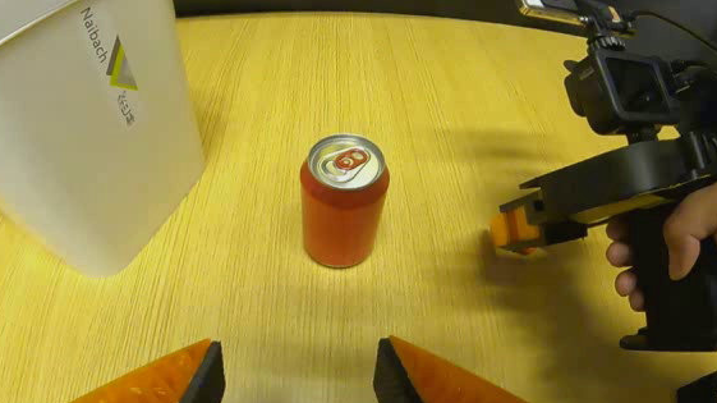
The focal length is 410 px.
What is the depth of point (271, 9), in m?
0.585
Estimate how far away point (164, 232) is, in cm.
35.7
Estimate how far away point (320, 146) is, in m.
0.275
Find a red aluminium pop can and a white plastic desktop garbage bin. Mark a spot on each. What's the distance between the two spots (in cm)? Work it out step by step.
Red aluminium pop can: at (343, 170), depth: about 26.3 cm
White plastic desktop garbage bin: at (19, 27), depth: about 15.4 cm
Difference in the image plane: about 18.6 cm
Depth difference = 26.3 - 15.4 = 10.9 cm
Straight-line distance = sqrt(difference in the image plane^2 + depth difference^2) = sqrt(18.6^2 + 10.9^2) = 21.6 cm
